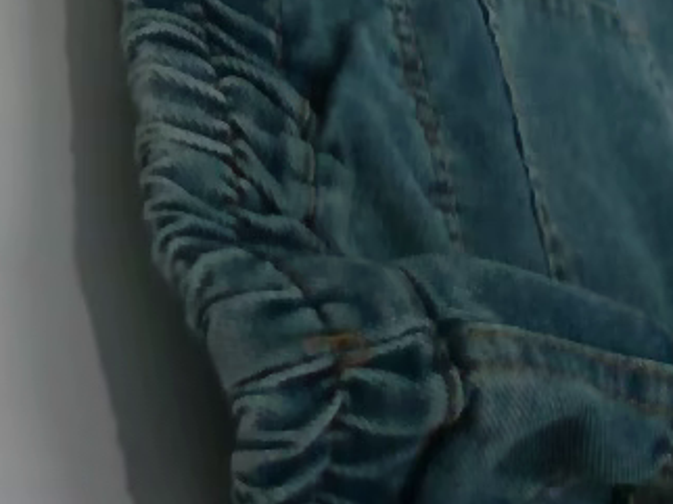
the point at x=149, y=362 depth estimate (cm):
24
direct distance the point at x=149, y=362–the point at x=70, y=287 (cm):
2
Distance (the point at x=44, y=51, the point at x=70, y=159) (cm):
2
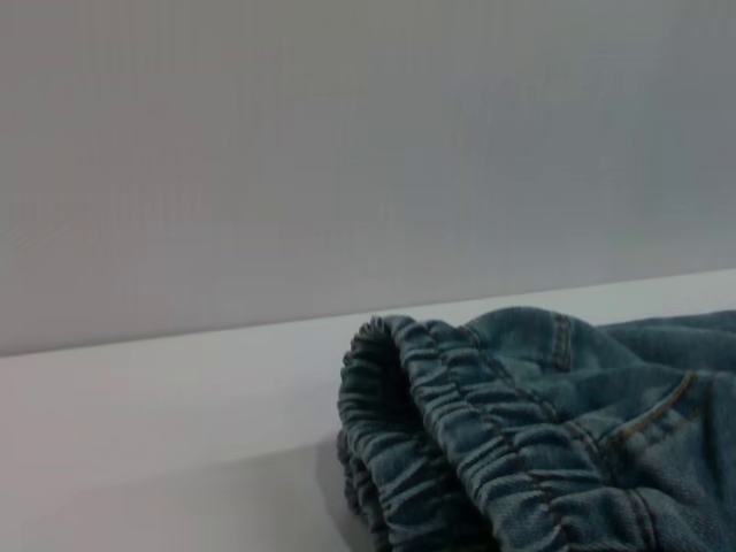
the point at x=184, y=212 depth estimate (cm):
35
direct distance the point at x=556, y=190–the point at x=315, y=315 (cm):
16
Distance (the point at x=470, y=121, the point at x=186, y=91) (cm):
15
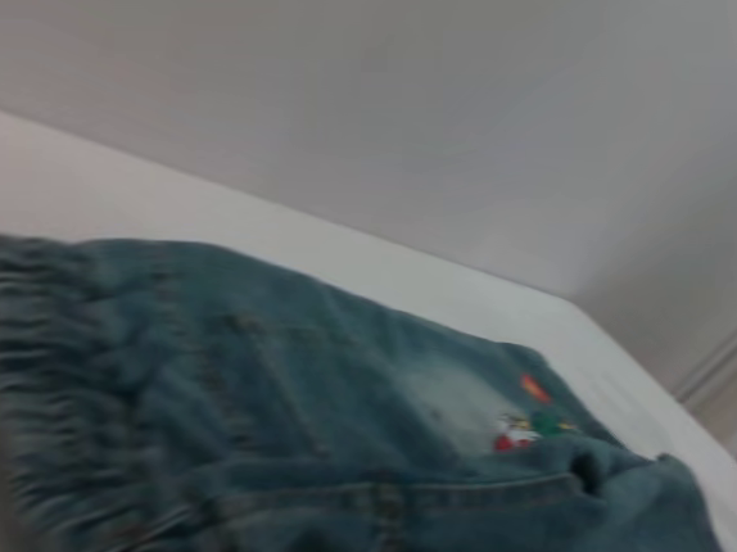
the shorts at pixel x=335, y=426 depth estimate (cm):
37
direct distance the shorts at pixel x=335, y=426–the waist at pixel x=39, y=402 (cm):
15
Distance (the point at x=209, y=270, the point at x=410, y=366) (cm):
16
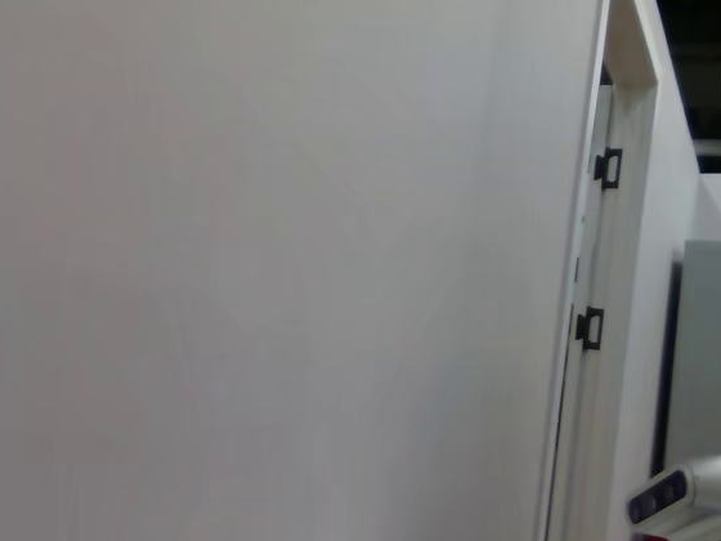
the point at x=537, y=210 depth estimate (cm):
117
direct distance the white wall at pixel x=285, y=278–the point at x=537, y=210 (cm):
65
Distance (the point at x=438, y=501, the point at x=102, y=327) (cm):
59
